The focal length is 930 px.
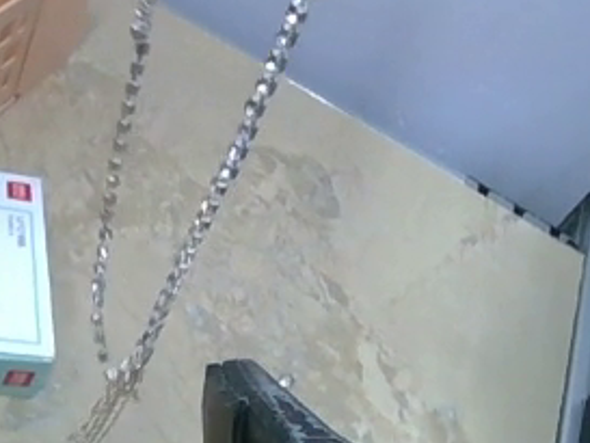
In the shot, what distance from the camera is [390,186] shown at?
65.0cm

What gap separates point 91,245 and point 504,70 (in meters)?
0.349

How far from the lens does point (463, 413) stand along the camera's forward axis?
21.06 inches

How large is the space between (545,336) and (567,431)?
0.072 m

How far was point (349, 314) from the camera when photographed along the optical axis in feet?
1.790

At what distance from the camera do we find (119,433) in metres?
0.422

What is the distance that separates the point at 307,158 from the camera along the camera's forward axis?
0.632 meters

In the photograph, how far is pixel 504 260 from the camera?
0.650m

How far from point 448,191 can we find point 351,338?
181 mm

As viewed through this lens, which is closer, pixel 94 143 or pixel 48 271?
pixel 48 271

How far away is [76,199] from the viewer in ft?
1.676

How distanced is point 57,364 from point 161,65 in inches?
10.51

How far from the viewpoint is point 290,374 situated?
1.602ft

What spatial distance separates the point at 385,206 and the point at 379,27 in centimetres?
15.3

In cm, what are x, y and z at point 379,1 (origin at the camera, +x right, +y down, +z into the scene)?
(5.7, -15.9, 69.7)

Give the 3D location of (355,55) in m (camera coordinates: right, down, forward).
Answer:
(0.042, -0.126, 0.725)

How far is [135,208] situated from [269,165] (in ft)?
0.373

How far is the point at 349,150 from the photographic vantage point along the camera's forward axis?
0.657 meters

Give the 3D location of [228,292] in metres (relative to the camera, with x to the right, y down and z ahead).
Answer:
(-0.039, 0.039, 0.515)
